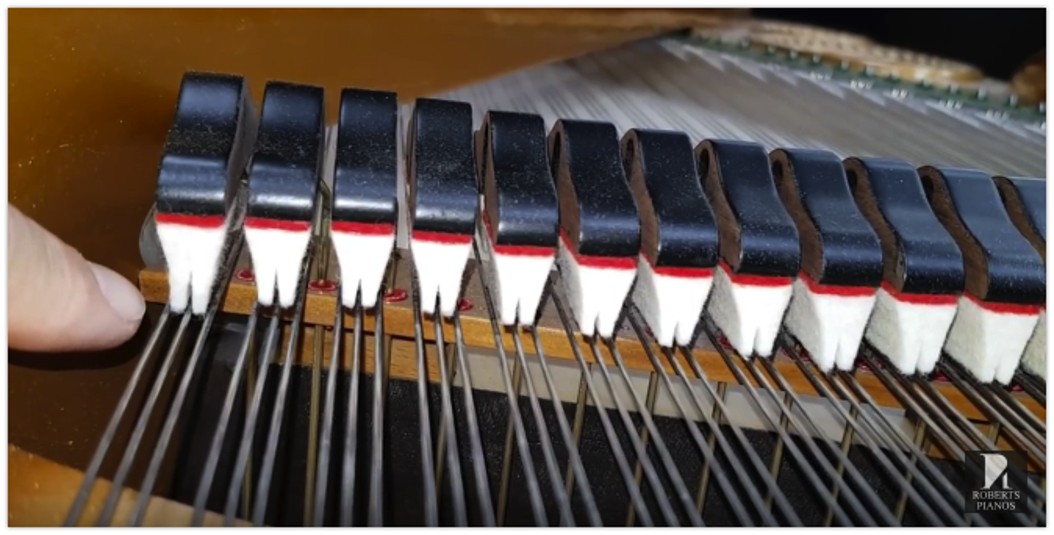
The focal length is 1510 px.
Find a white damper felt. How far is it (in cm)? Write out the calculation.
Location: (989, 340)
Edges: (948, 333), (1025, 346)
Size in pixels = sqrt((1025 - 948)^2 + (346 - 333)^2) = 78 px
True size: about 1.4 cm
Distance from the camera = focal length * true size / size in pixels = 1510 * 1.4 / 78 = 27.1 cm
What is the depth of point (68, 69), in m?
0.279
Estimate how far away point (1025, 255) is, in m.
0.271
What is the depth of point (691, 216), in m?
0.263
